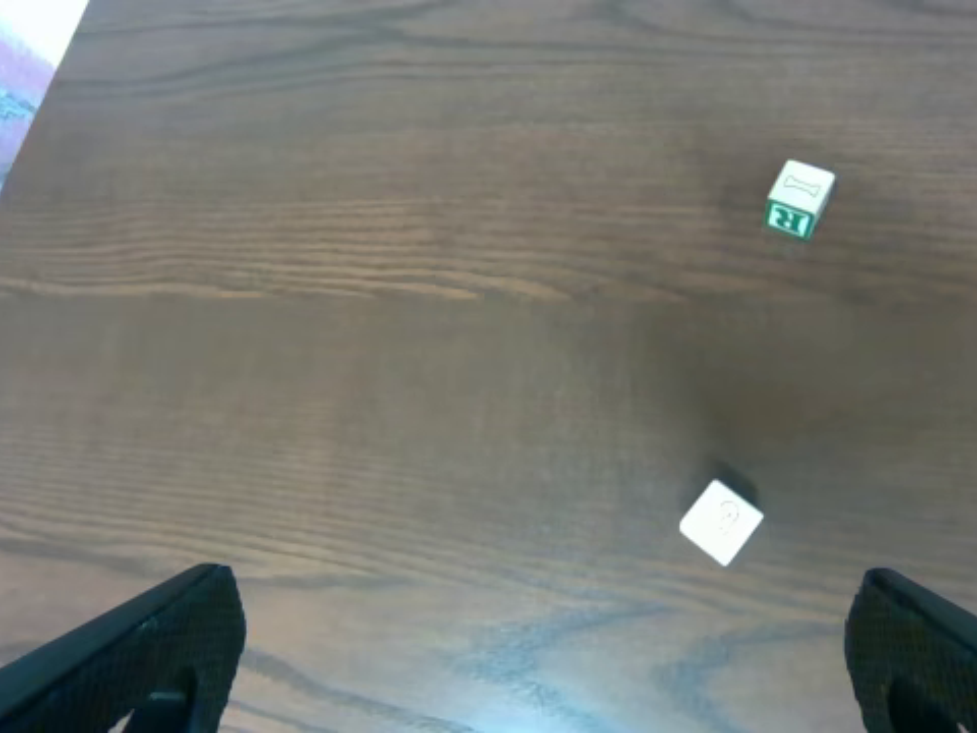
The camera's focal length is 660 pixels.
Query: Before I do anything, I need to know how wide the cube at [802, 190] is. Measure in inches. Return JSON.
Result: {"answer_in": 1.2}
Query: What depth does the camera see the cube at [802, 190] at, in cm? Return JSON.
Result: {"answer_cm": 38.6}
